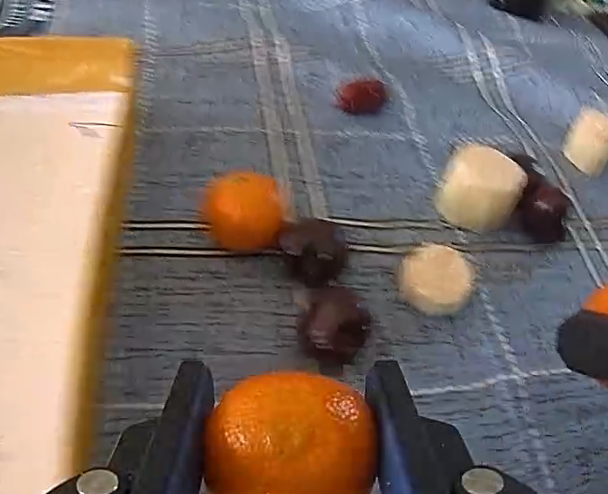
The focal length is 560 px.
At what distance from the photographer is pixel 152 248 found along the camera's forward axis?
9.11 inches

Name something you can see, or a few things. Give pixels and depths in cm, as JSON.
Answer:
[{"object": "blue plaid tablecloth", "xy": [473, 58], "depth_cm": 37.1}, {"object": "round orange", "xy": [290, 453], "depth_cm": 9.4}]

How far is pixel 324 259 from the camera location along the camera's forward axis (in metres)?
0.219

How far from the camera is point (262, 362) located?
0.202 meters

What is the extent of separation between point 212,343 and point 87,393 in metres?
0.055

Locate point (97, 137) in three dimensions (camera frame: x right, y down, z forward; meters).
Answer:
(-0.107, -0.057, 0.271)

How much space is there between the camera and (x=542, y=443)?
19.2cm

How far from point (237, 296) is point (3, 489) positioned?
0.385 feet

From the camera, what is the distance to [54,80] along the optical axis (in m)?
0.278

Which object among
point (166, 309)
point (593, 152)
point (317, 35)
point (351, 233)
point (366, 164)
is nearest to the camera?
point (166, 309)

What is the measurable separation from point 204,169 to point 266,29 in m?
0.153

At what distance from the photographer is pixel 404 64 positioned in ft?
1.211

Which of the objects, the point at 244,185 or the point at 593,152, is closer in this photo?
the point at 244,185

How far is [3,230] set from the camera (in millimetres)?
220

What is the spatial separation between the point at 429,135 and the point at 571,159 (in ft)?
0.323

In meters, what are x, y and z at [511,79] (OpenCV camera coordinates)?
(0.148, -0.118, 0.364)

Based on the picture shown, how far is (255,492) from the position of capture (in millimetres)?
93

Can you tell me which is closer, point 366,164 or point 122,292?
point 122,292
